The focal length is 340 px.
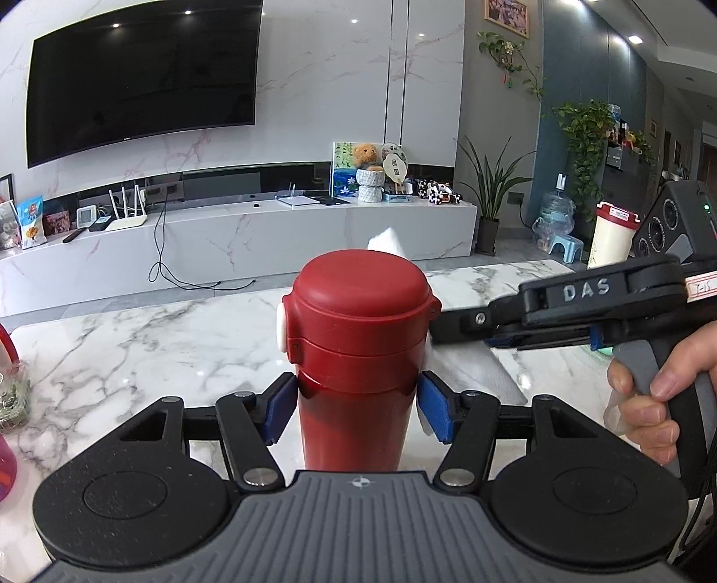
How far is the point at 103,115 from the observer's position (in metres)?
1.010

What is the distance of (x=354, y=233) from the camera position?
1.605 m

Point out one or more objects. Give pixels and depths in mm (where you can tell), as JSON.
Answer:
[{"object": "pink cup", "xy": [4, 467]}, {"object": "cloth", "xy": [387, 239]}, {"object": "small jar", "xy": [11, 394]}, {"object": "red flask", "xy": [356, 345], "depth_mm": 117}, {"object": "white marble table", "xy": [135, 341], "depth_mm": 370}]

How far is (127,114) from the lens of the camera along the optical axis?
3.506 ft

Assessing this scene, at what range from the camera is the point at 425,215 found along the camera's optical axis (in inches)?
67.21

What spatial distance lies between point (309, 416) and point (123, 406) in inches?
10.34

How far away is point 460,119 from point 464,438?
214.8 cm

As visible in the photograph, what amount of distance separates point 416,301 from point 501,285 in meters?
0.521

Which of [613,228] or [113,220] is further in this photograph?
[113,220]

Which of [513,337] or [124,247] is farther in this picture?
[124,247]

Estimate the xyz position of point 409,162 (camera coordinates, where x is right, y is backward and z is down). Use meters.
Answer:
(0.284, -1.809, -0.794)

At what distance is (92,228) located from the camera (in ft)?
3.884

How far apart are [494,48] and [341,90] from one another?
45.21 inches

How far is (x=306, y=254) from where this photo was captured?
5.116 feet

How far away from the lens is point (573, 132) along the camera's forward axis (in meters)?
1.983

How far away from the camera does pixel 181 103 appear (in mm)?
1158

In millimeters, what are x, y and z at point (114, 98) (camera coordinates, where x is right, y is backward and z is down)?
(-1114, -999, -911)

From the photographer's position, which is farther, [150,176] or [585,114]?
[585,114]
